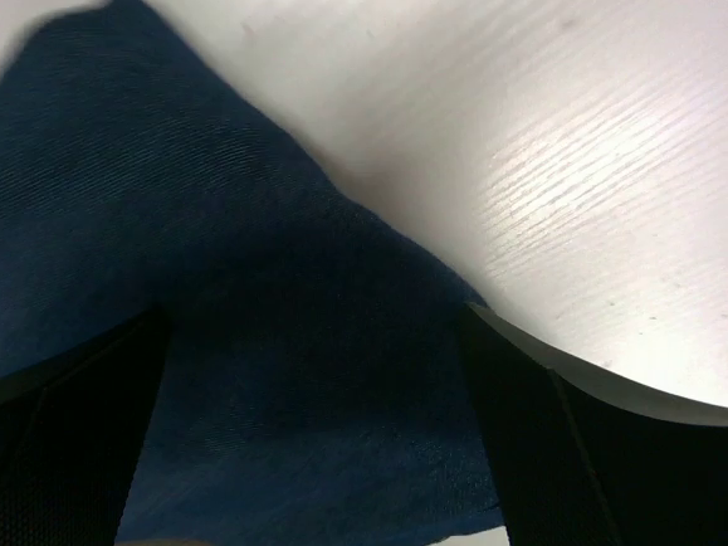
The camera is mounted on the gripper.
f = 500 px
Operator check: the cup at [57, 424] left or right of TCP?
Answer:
no cup in view
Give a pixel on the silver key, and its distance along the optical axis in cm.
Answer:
no silver key in this image
